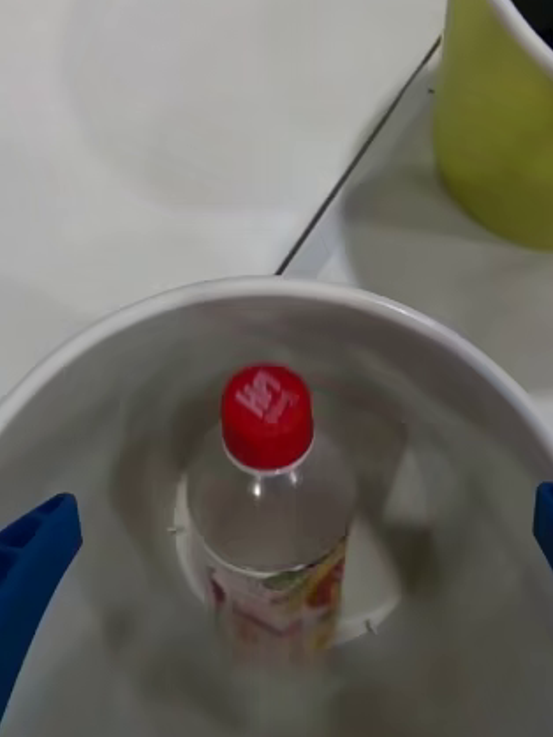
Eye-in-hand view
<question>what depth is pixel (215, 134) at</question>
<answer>Looks like 17.6 in.</answer>
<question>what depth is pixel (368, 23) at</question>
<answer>Looks like 17.5 in.</answer>
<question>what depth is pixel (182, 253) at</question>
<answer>Looks like 17.5 in.</answer>
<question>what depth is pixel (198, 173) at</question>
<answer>Looks like 17.6 in.</answer>
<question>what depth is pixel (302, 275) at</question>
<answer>Looks like 17.3 in.</answer>
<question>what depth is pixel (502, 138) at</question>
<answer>Looks like 11.3 in.</answer>
